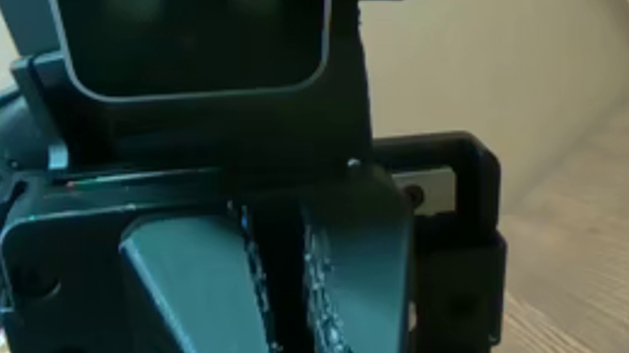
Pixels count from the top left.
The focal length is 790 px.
(1) Determine the additional camera distance of the point at <560, 6> over the point at <308, 141>. (in centimeters)
Solution: 90.3 cm
(2) Camera distance of the point at <429, 317>? (in centimeters)
Solution: 17.1 cm
(3) Depth estimate for the point at <284, 182>, please. (in centimeters)
Solution: 15.0 cm
(4) How far is the point at <545, 213> from me, looking through this camera? (in centimeters)
Solution: 98.3 cm
(5) What distance is the point at <332, 194> from the camera at? (in centimeters)
Solution: 14.5 cm
(6) i need the depth for the point at <112, 247>
(in centimeters)
Solution: 14.6 cm
